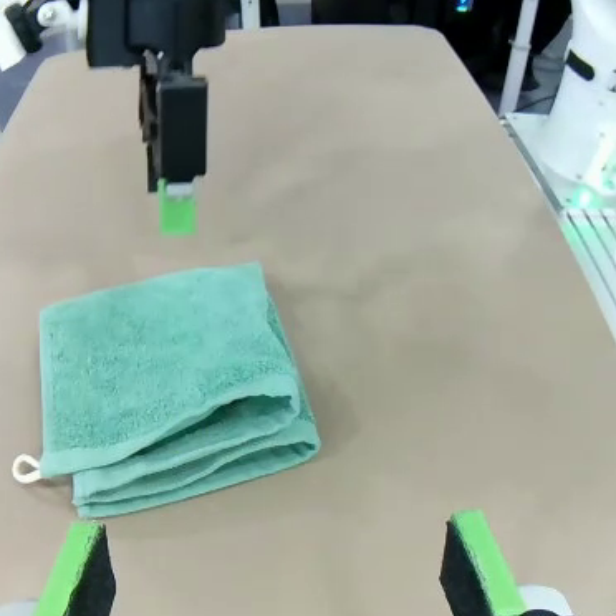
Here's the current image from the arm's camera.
Q: Which way should the camera pan to push the green towel near <173, 391> out of the frame as quickly as possible: right or left?
A: right
Q: To set a sponge in the opposite half of the image from the part of the green towel near <173, 391>, should the robot put it in the right or left half?
A: right
